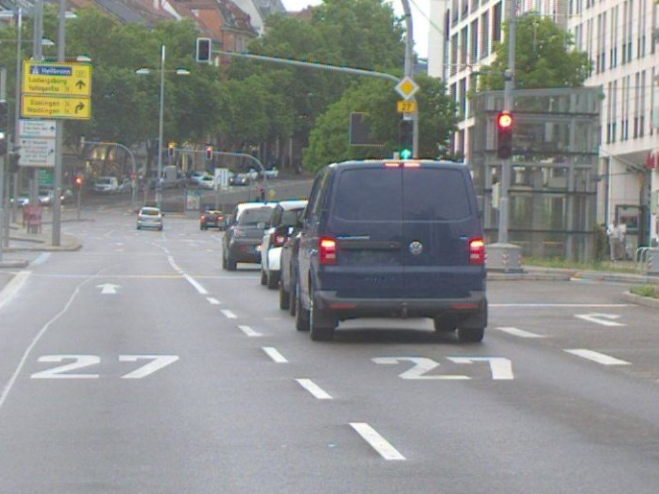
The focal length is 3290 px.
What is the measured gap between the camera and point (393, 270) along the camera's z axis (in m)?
35.0

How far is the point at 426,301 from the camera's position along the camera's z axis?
35028mm

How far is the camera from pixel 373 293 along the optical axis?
115ft

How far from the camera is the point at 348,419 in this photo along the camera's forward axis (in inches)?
880
